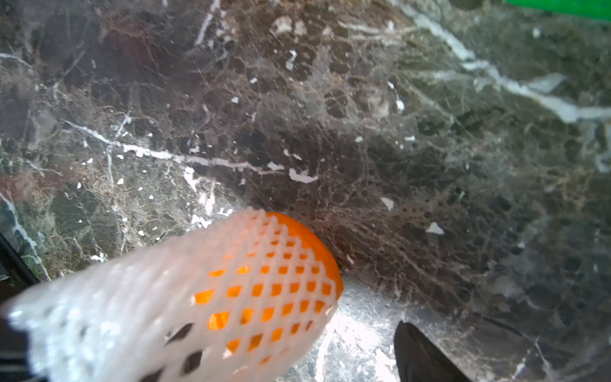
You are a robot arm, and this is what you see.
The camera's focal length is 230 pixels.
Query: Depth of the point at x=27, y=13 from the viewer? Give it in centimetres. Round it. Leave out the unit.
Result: 29
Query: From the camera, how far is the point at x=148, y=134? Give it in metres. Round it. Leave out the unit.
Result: 0.21
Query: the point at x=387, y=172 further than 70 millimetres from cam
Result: Yes
